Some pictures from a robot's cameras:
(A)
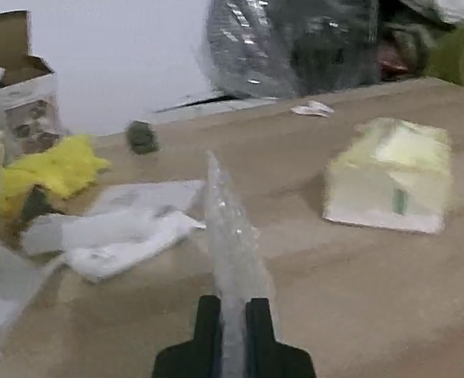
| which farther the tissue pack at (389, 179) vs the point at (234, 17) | the point at (234, 17) |
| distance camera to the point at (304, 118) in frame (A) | 62.3 cm |
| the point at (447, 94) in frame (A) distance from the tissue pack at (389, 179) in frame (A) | 43.5 cm |
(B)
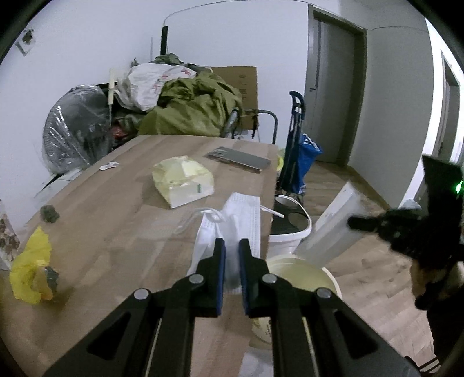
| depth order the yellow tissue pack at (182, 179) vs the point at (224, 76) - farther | the point at (224, 76) |
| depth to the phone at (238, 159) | 47.0 cm |
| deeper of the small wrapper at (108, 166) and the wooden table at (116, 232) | the small wrapper |
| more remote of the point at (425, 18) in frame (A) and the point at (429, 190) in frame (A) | the point at (425, 18) in frame (A) |
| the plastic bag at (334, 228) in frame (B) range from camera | 19.8 cm |
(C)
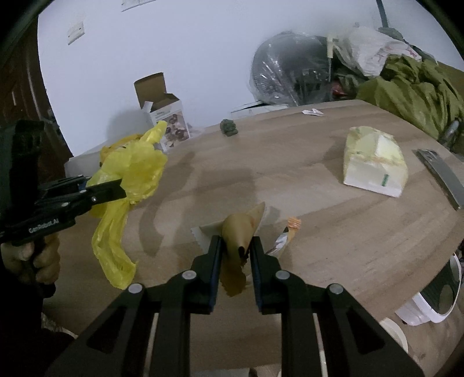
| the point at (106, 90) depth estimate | 49.3 cm |
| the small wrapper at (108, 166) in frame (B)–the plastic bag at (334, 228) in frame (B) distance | 58.8 cm |
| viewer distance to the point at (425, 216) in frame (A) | 30.0 cm |
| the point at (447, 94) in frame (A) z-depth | 64.0 cm |
